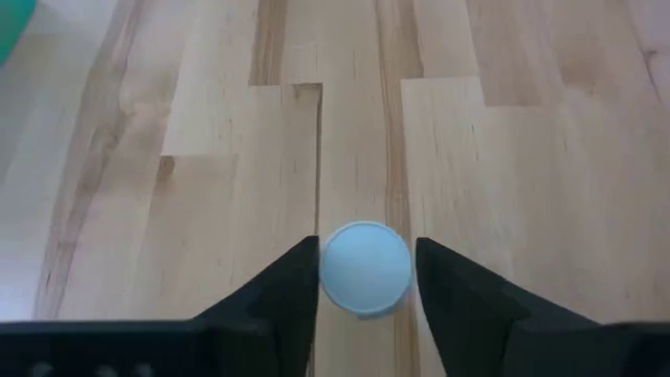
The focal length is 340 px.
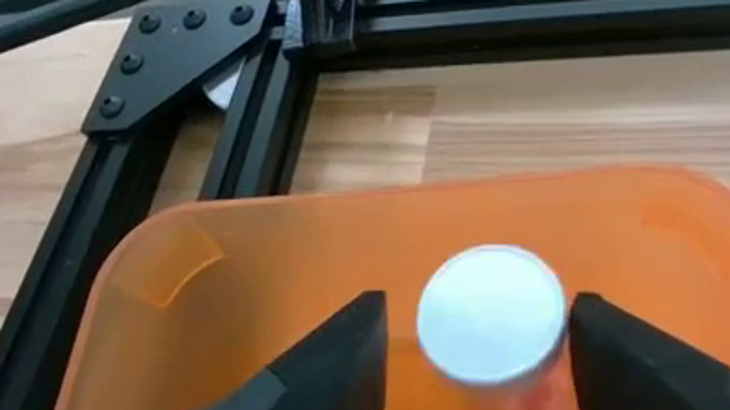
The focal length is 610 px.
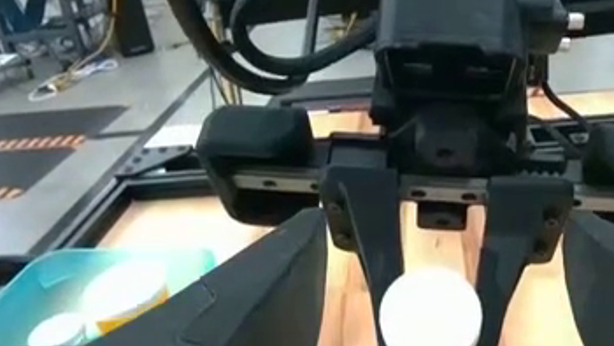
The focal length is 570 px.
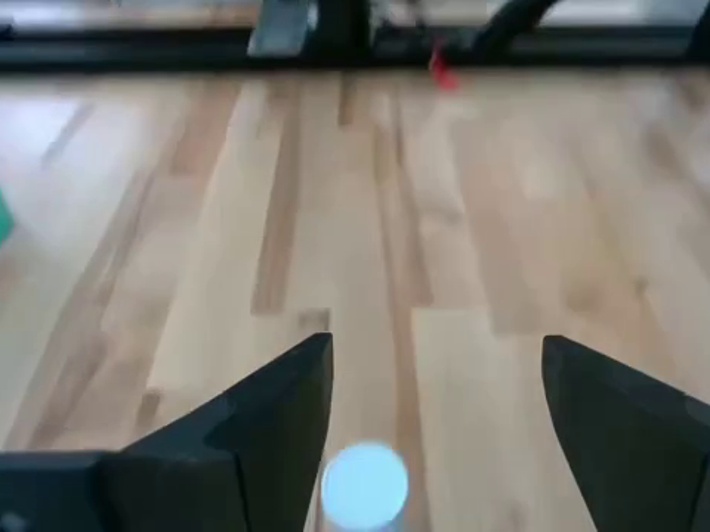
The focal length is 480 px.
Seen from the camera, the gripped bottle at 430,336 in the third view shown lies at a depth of 5.6 inches.
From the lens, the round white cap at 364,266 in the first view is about 3.7 inches away.
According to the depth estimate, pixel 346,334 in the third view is 14.7 inches from the camera.
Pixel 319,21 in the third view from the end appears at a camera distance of 8.2 inches.
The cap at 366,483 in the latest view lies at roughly 5.5 inches from the camera.
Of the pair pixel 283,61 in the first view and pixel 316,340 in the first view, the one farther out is pixel 283,61 in the first view.
